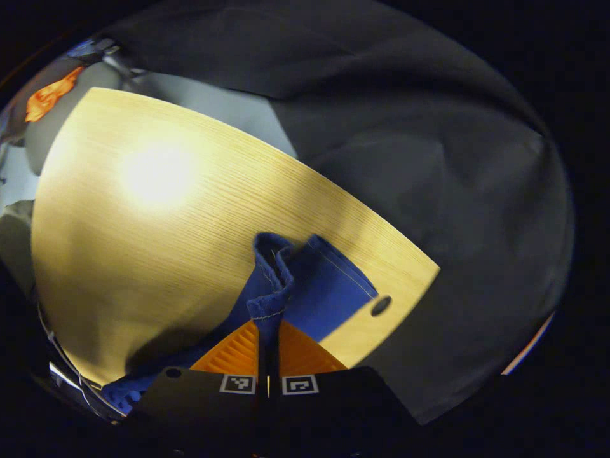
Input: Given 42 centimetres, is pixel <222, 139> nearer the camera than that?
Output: yes
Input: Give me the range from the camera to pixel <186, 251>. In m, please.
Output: 0.222
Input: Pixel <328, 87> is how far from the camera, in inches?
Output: 19.7
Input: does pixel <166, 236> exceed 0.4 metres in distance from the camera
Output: no
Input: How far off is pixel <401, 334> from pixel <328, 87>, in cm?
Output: 89.1
